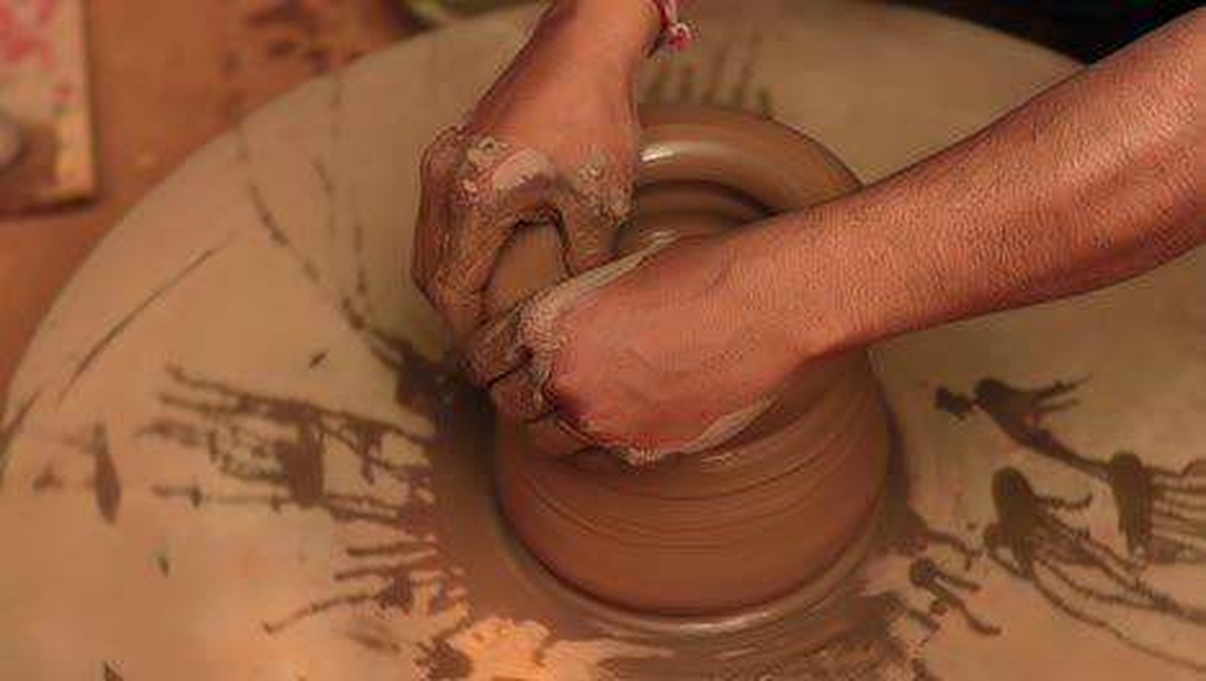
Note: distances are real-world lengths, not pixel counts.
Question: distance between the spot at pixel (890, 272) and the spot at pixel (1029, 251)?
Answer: 6.2 cm

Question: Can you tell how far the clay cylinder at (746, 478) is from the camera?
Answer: 106.0 cm

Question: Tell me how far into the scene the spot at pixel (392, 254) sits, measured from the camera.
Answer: 125.0 cm

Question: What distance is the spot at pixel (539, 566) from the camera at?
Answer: 114.8 cm

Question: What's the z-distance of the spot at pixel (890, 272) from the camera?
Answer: 100.7 cm

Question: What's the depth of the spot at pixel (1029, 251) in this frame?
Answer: 98.4 cm

